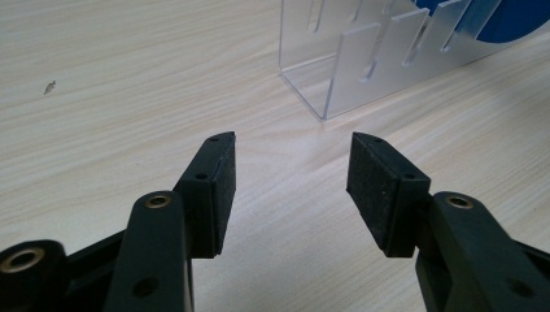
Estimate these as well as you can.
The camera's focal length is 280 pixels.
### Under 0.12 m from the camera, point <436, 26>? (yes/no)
No.

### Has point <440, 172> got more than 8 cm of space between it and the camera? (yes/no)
Yes.

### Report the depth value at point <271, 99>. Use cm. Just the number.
21.8

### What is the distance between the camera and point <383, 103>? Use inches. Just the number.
8.6

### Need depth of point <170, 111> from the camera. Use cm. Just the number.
20.7

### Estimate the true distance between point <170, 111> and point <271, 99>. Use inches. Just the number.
3.0

